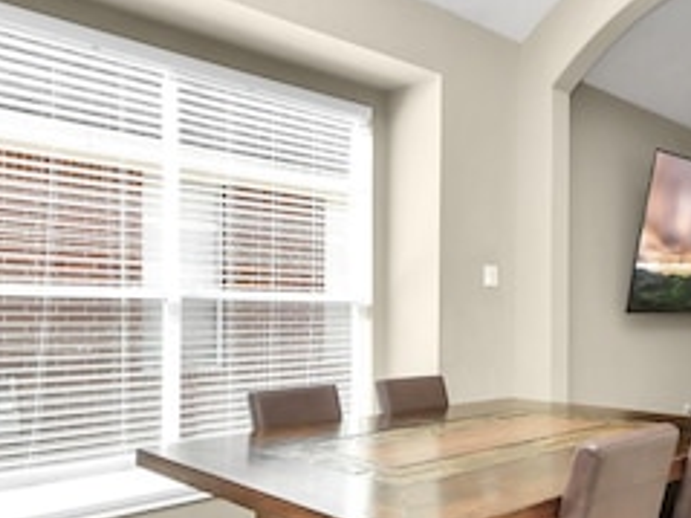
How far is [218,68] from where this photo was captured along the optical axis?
3185mm

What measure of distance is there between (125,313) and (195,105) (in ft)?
3.09

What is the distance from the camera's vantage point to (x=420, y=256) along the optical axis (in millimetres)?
3729

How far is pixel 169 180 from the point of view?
3017 millimetres

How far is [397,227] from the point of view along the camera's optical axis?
3855 mm

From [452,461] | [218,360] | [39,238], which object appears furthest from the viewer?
[218,360]

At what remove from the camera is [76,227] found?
273cm

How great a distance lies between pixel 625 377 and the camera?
5396 mm

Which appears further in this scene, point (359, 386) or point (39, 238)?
point (359, 386)

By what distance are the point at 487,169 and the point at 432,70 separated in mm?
613

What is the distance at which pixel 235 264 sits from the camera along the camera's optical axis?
129 inches

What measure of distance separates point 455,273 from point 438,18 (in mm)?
1246

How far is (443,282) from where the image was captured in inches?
145

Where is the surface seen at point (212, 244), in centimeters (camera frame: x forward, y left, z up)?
(318, 59, 5)

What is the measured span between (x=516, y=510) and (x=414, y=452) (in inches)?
22.7

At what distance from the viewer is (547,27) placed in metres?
4.09

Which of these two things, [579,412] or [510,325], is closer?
[579,412]

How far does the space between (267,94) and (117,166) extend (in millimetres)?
843

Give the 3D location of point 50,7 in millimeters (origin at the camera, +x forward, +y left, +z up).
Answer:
(2712, 1088, 908)

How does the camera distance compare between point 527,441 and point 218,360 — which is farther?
point 218,360

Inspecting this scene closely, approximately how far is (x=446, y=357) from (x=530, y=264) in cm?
80

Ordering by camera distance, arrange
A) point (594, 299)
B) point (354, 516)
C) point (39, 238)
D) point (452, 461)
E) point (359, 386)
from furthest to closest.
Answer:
point (594, 299)
point (359, 386)
point (39, 238)
point (452, 461)
point (354, 516)

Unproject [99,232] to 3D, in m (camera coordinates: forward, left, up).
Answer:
(2.80, 0.96, 0.09)
